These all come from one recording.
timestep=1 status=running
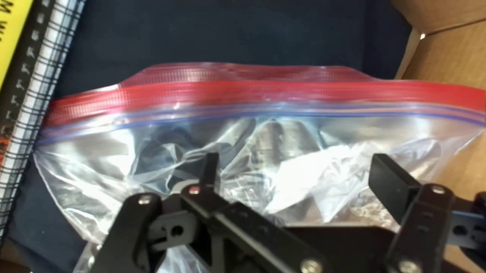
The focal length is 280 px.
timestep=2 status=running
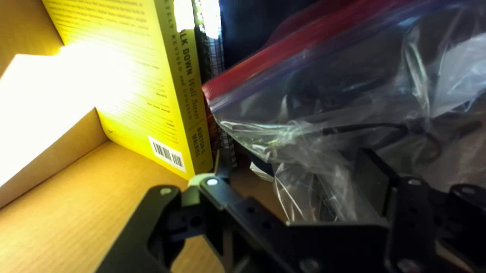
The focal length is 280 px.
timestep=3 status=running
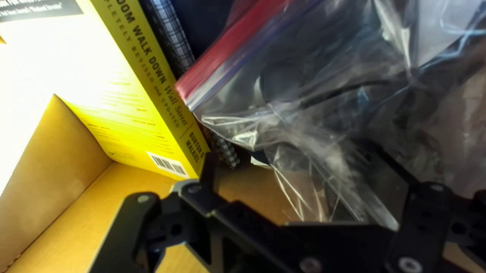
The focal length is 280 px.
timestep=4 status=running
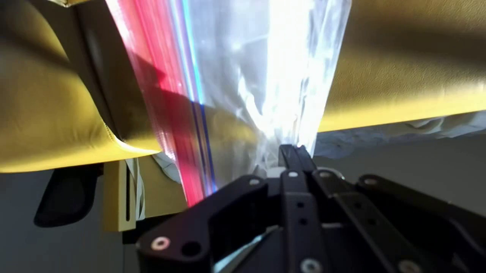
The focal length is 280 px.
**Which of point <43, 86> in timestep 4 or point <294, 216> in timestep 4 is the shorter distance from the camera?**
Point <294, 216> in timestep 4

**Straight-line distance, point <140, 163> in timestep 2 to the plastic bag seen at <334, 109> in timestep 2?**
0.249 metres

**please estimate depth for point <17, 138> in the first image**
0.143 metres

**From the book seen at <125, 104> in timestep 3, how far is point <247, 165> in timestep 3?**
0.129 metres

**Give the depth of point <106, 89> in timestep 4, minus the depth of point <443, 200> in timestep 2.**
0.320 metres

